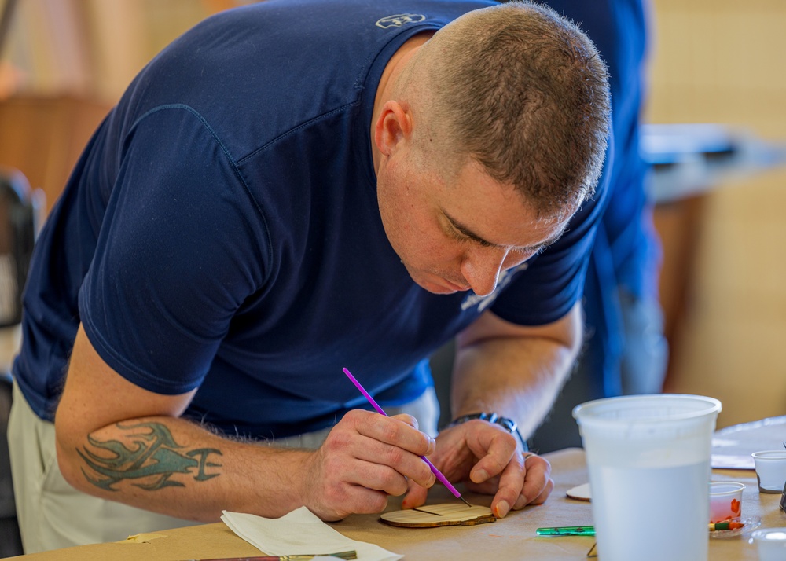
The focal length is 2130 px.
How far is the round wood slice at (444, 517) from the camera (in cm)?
221.8
